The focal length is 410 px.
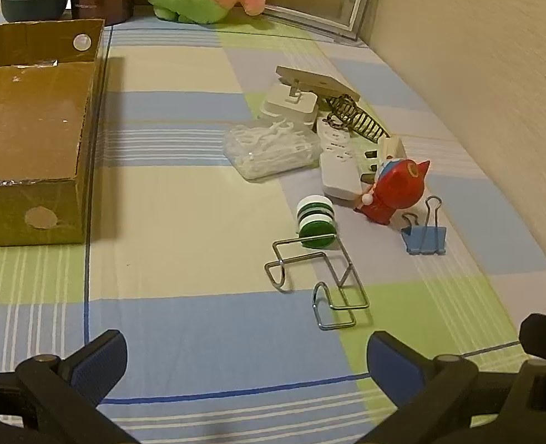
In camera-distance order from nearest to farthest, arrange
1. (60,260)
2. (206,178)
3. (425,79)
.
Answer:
1. (60,260)
2. (206,178)
3. (425,79)

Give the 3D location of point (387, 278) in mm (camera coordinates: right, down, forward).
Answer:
(95, 46, 331)

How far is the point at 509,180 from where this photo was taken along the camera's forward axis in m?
0.457

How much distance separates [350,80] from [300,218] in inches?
13.51

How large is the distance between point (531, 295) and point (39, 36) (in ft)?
2.165

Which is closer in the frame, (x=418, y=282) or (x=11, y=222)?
(x=11, y=222)

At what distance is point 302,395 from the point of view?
0.810 ft

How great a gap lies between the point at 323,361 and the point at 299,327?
3.1 cm

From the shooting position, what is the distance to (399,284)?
0.329m

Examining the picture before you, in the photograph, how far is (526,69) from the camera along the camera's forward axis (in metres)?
0.406

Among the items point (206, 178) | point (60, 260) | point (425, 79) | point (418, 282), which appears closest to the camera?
point (60, 260)

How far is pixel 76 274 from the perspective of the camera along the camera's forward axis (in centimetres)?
27.5

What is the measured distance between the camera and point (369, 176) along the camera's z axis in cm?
41.4

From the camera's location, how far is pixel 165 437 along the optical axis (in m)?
0.211

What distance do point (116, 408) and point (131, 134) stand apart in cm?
27.9

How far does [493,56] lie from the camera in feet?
1.496

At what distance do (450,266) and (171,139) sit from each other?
0.974 feet

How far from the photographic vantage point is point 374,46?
2.351 feet

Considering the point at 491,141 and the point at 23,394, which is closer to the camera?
the point at 23,394

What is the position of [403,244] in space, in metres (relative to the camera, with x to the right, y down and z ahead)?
(0.119, 0.020, 0.364)

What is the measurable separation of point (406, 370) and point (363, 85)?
549 mm

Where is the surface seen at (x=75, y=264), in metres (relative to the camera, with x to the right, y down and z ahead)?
(-0.146, 0.031, 0.280)
